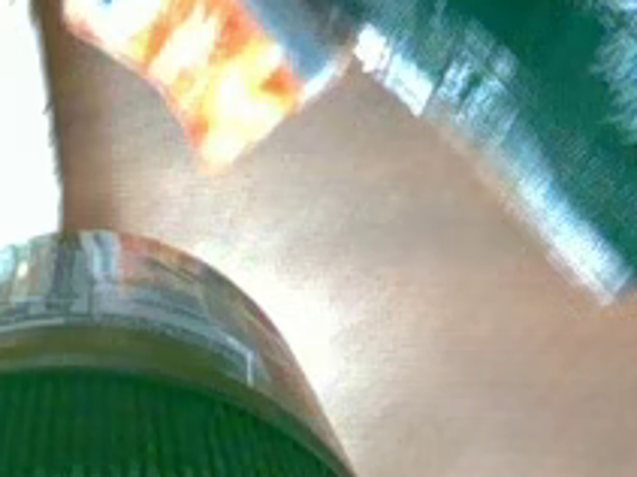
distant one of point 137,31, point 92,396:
point 137,31
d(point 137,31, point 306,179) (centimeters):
7.7
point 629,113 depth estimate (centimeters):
26.4
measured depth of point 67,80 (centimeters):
34.1
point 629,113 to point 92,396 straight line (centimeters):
21.0
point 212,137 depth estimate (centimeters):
29.4
